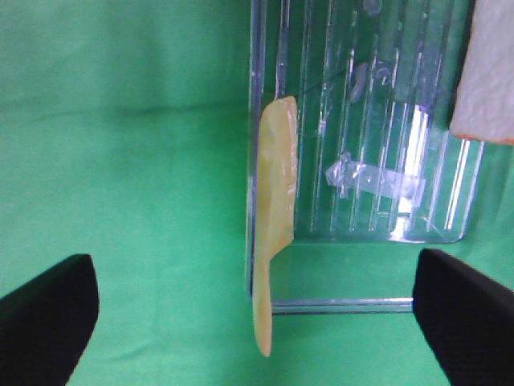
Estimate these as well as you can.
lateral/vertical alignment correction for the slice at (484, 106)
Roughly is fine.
Right by 10 cm / up by 4 cm

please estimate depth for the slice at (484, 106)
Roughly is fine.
Around 18 cm

